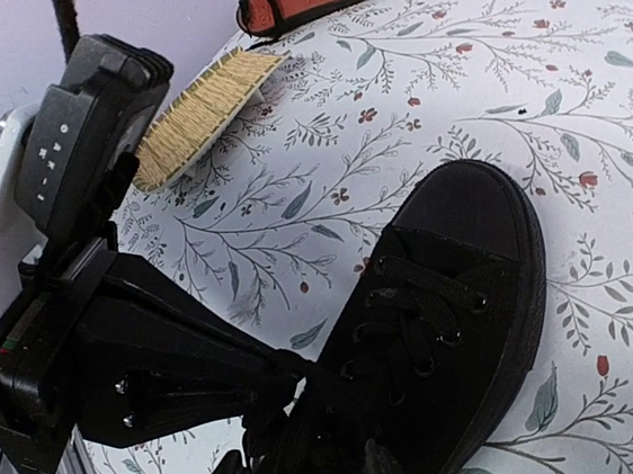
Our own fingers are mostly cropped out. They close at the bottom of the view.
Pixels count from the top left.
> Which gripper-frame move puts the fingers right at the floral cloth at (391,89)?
That's 7.4 centimeters to the right, 9.8 centimeters up and 25.7 centimeters forward.
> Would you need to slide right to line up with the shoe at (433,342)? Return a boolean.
True
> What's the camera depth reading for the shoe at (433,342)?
14.3 centimeters from the camera.
